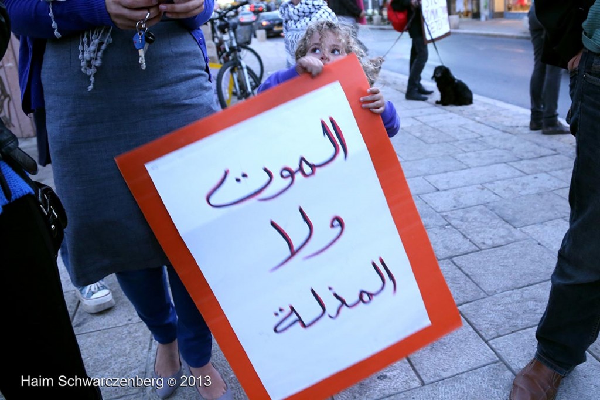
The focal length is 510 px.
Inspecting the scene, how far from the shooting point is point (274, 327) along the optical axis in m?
1.58

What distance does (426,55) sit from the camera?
21.8 feet

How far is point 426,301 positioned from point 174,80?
1089 millimetres

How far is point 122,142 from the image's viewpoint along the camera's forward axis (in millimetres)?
1511

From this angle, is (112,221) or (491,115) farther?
(491,115)

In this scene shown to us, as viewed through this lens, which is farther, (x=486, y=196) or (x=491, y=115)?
(x=491, y=115)

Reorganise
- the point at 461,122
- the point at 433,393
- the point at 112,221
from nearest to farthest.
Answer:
the point at 112,221
the point at 433,393
the point at 461,122

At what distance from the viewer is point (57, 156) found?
1524 millimetres

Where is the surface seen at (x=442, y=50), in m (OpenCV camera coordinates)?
(3.75, -3.93, 13.29)

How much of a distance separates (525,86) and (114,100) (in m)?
7.61

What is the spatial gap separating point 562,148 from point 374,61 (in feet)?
10.7

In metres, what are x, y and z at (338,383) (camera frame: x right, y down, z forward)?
(0.13, 0.60, 1.65)

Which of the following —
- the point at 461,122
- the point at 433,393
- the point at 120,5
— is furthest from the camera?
the point at 461,122

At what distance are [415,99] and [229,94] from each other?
2509 mm

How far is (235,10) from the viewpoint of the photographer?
7.14 m

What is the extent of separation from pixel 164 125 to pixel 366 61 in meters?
0.84

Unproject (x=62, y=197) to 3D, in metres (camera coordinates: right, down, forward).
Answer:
(-0.74, -0.01, 1.57)

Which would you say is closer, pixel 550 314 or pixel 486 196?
pixel 550 314

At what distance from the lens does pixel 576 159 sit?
1747mm

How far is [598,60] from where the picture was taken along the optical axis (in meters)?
1.56

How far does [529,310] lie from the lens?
2.36 metres

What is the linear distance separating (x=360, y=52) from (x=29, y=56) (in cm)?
119

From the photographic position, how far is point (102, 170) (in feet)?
4.96
